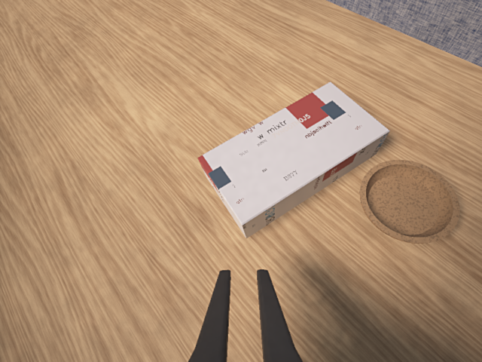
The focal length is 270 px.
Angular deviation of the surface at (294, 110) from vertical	90°
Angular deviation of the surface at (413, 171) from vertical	24°
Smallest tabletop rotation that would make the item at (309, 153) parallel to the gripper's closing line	31°
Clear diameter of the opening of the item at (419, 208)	5 centimeters
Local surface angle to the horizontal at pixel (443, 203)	62°
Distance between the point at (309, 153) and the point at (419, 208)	9 centimeters
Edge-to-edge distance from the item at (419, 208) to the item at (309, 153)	1 centimeter
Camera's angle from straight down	29°
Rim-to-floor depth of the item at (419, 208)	1 centimeter
